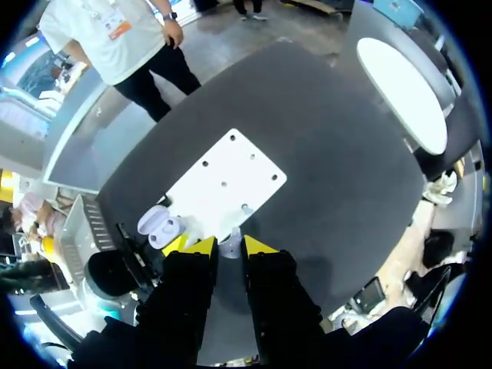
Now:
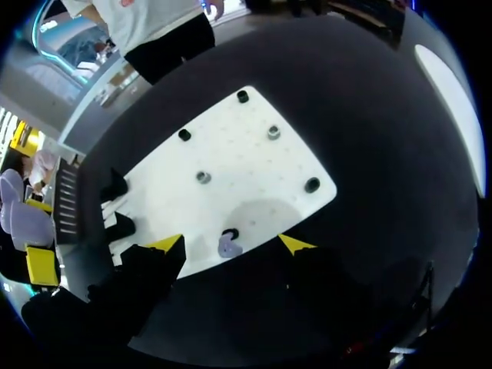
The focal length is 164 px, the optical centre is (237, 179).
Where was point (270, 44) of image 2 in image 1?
[239, 88]
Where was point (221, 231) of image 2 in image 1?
[239, 207]
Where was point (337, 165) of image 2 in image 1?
[285, 167]
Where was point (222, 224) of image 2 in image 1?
[239, 204]
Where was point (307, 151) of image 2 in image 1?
[270, 163]
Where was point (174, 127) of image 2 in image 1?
[193, 158]
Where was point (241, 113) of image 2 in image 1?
[234, 147]
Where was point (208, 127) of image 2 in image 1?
[217, 158]
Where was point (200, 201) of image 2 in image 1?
[224, 197]
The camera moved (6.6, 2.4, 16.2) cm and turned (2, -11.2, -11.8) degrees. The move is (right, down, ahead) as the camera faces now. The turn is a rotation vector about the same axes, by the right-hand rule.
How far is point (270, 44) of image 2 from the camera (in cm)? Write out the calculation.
Same point in image 1: (239, 88)
Lens distortion: too large to triangulate
Depth by eye ≈ 20.0 cm
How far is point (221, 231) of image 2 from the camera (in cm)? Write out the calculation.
Same point in image 1: (239, 207)
Lens distortion: small
Corrected for the turn = (239, 207) rotated by (-2, 11.2, 11.8) degrees = (265, 217)
Disparity in x = 265 - 221 = 44 px
Pixels from centre = 265 - 237 = 28 px
Depth = (focal length · move right - pixels from centre · move ahead) / disparity = (164 · 6.6 - 28 · 16.2) / 44 = (1082.4 - 453.6) / 44 = 628.8 / 44 = 14.3 cm
